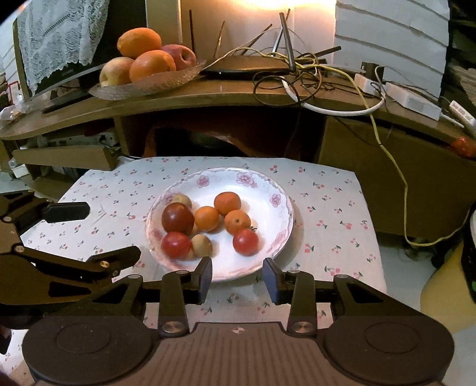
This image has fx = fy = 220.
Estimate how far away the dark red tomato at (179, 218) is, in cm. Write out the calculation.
Actual size ~ 4.0 cm
Endpoints: (161, 216), (194, 220)
Apparent size = sqrt((194 - 161)**2 + (220 - 216)**2) = 33 px
Distance = focal length * actual size / apparent size = 220 * 4.0 / 33 = 26.7 cm
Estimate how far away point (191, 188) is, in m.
0.313
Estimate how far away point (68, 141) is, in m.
0.437
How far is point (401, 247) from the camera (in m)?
0.542
